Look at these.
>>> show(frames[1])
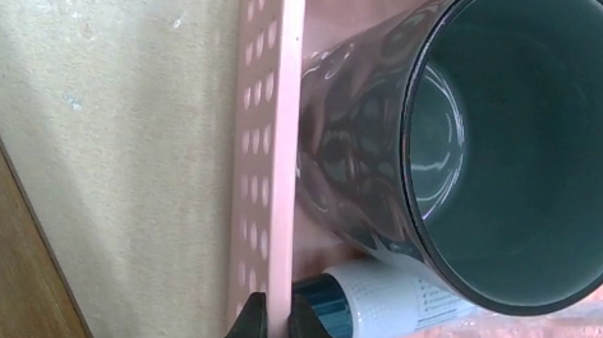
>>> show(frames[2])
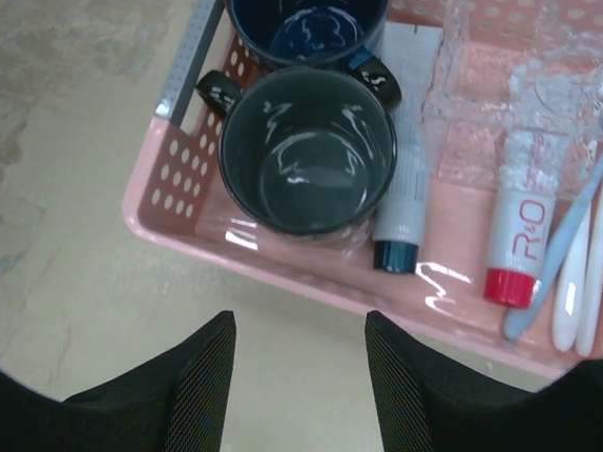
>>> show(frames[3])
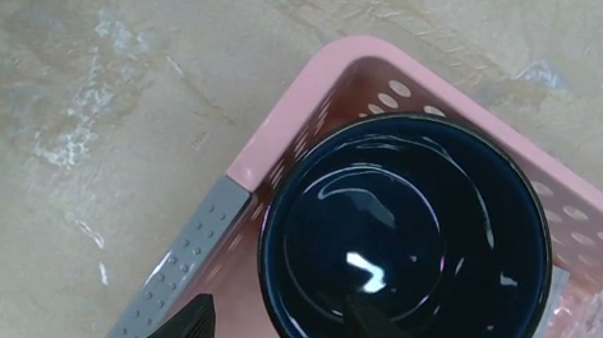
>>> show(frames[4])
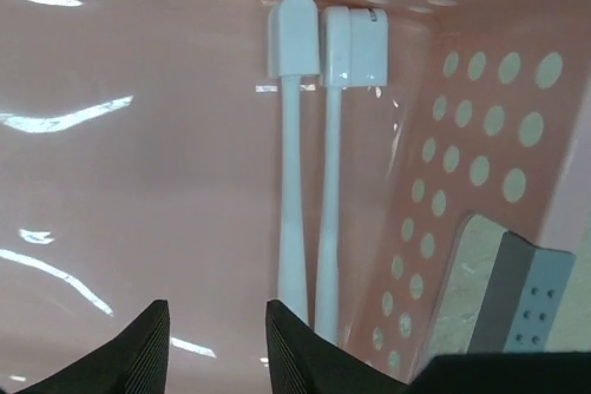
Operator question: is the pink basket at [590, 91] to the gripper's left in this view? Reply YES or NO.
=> NO
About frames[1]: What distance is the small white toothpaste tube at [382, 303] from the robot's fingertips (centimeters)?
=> 6.3 cm
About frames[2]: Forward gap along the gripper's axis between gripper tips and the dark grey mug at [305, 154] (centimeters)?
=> 16.7 cm
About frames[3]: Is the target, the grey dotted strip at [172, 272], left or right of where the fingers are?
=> left
